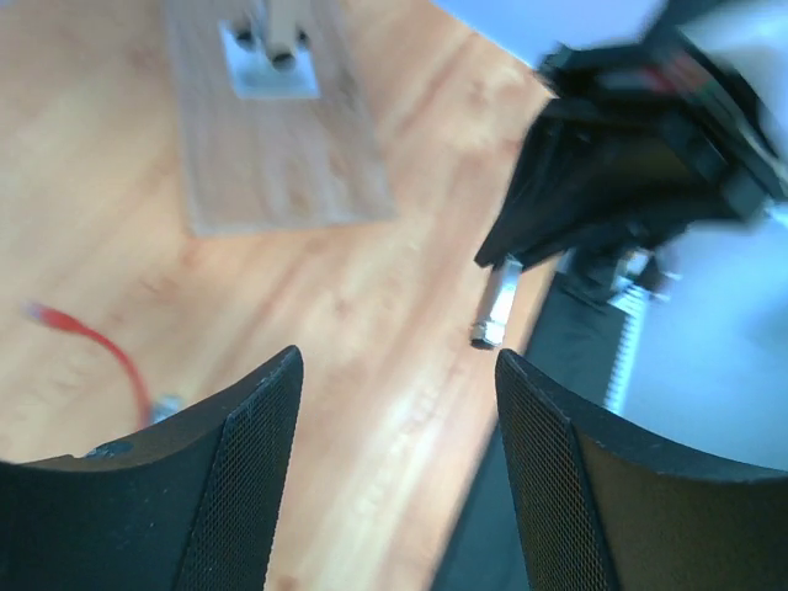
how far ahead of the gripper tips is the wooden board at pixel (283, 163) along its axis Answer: ~38.5 centimeters
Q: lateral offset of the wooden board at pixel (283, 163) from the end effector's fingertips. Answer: Left: 13.4 centimeters
